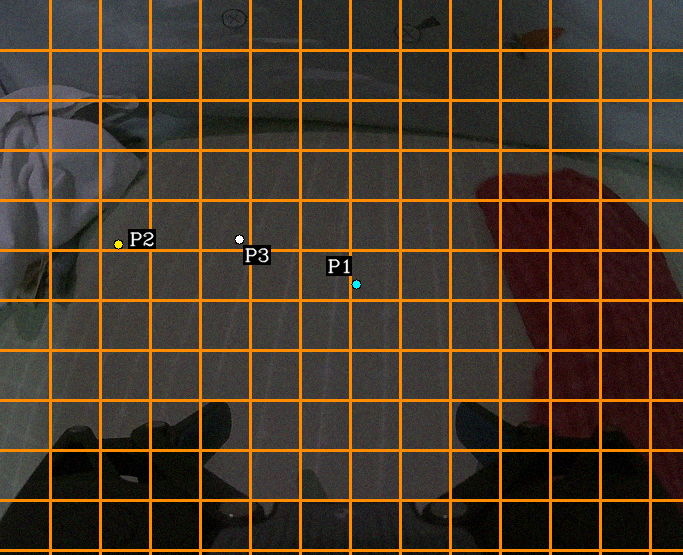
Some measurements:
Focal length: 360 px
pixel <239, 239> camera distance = 0.321 m
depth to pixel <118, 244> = 0.337 m
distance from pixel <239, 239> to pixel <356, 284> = 0.122 m
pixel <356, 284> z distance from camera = 0.279 m
